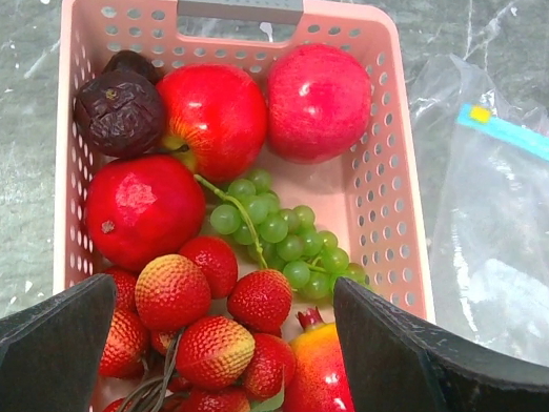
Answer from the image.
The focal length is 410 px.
Going straight from the dark fruit at column 119, row 108 to the blue zipper strip at column 474, row 118 covers 31.8 centimetres.
Looking at the pink tray at column 362, row 194 and the dark fruit at column 119, row 108, the one further back is the pink tray.
The breadth of the dark fruit at column 119, row 108 is about 4.7 centimetres.
